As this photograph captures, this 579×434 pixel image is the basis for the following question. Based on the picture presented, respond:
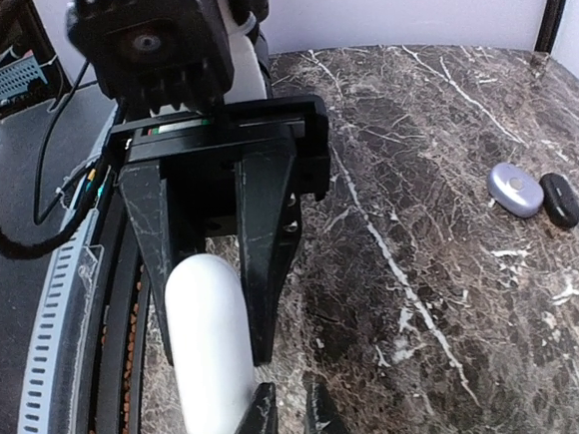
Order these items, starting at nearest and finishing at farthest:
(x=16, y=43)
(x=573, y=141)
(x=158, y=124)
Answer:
(x=158, y=124)
(x=573, y=141)
(x=16, y=43)

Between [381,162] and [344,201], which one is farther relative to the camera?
[381,162]

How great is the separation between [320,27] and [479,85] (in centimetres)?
28.6

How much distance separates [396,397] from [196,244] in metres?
0.168

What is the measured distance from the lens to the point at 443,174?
32.5 cm

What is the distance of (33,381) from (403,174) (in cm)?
40.3

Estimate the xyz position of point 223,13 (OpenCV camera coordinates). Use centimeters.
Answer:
(-2.0, -6.0, 8.8)

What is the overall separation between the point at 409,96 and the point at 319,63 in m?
0.153

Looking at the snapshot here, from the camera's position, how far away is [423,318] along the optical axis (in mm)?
236

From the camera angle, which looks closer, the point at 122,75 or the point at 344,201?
the point at 122,75

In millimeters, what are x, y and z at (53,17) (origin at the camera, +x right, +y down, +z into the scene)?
(-425, -363, 443)

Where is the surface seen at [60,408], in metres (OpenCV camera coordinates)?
(-0.186, 0.155, 0.204)

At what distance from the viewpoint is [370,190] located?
0.320m

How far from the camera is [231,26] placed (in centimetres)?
9.8

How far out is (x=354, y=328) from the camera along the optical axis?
9.39 inches

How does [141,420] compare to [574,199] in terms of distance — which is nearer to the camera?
[141,420]

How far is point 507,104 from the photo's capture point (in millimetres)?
399

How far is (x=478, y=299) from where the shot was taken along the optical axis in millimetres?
239

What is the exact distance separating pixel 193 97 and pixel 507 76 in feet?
1.825

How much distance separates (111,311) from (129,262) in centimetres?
5.0

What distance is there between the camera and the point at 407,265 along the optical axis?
0.873 ft

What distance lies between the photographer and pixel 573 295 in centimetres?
22.5

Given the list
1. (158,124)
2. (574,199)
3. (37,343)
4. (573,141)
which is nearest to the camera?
(158,124)
